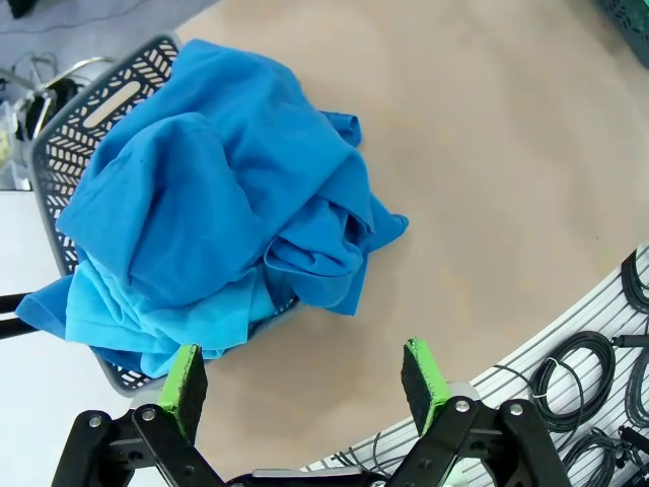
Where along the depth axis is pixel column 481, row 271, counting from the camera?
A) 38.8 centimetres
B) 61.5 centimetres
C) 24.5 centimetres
A
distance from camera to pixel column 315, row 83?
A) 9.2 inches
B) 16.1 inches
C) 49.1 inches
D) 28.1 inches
B
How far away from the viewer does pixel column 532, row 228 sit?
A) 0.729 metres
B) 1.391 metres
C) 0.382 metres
C
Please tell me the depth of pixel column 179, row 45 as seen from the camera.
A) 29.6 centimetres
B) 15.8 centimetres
A
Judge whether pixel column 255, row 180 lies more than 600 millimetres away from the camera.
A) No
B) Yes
A
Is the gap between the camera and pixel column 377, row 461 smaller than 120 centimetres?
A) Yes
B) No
A
